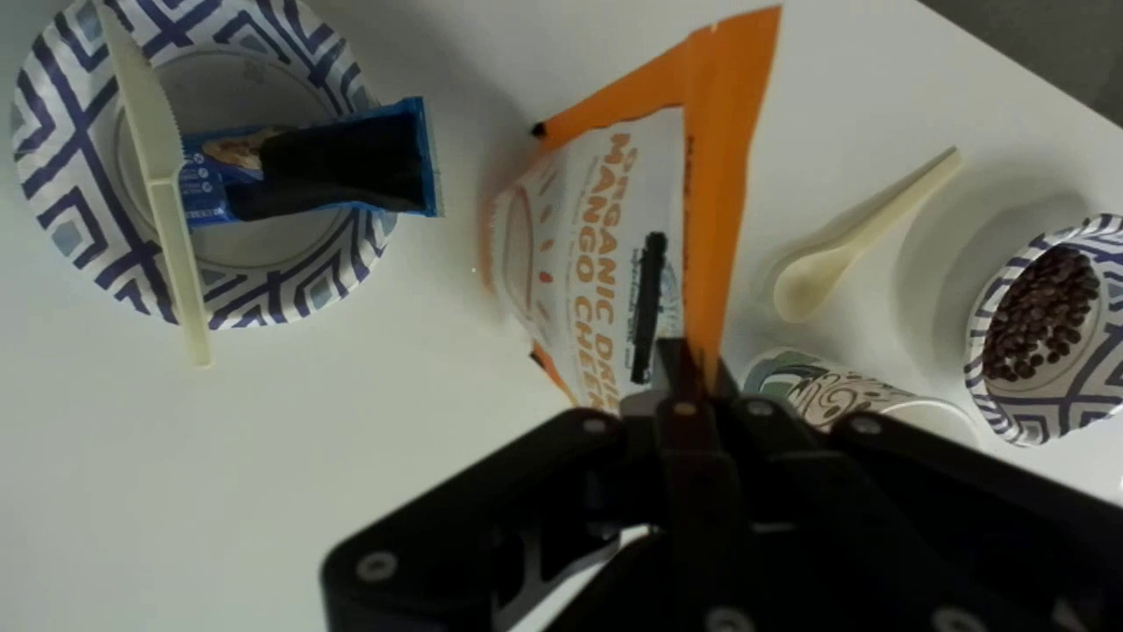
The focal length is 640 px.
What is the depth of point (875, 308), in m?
0.419
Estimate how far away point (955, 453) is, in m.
0.112
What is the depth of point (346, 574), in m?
0.083
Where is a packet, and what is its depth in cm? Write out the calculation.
Pixel: (267, 172)
Edge pixels: (182, 197), (432, 155)
Apparent span = √((432 − 182)² + (197 − 155)²) = 254 px
Actual span ≈ 11.6 cm
Depth = focal length × actual span / apparent span = 640 × 11.6 / 254 = 29.2 cm
